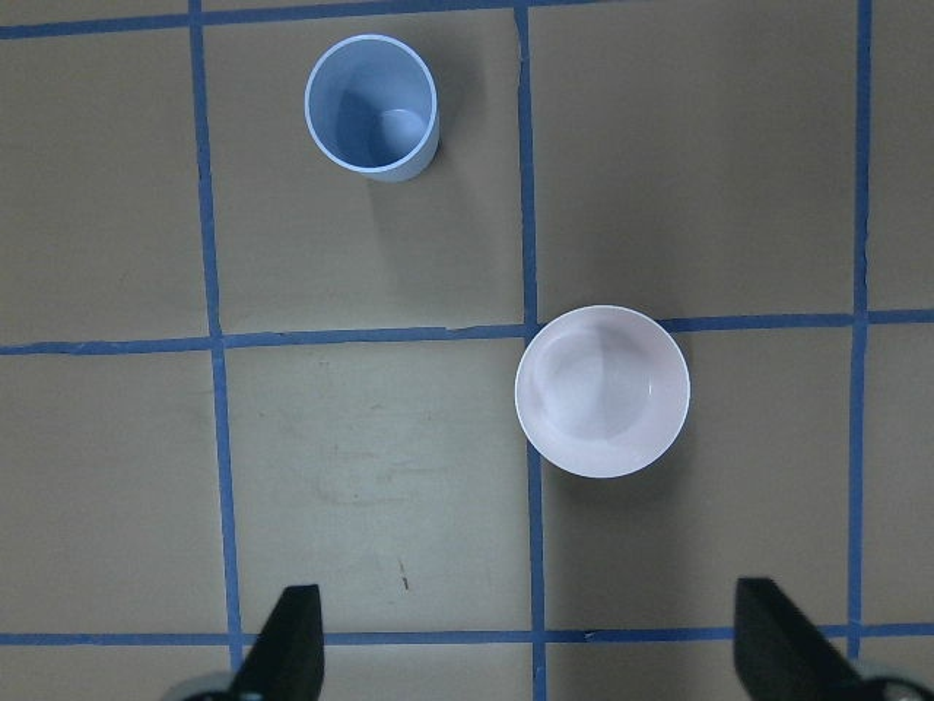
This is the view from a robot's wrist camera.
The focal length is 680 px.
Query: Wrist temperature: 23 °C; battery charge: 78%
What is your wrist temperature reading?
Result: 23 °C
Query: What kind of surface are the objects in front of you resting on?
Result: A flat greyish-beige surface with blue grid lines
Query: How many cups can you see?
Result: One
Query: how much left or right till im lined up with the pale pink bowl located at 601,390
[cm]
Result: The side offset from the fingertips to the pale pink bowl located at 601,390 works out to 8.4 cm to the right.
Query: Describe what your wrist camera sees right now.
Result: I'm looking down at a greyish-beige surface marked with a grid of blue lines. An open blue cup stands near the top, and a pale pinkish-white bowl sits over a crossing of the lines. The dark tips of my gripper show at the bottom left and bottom right.
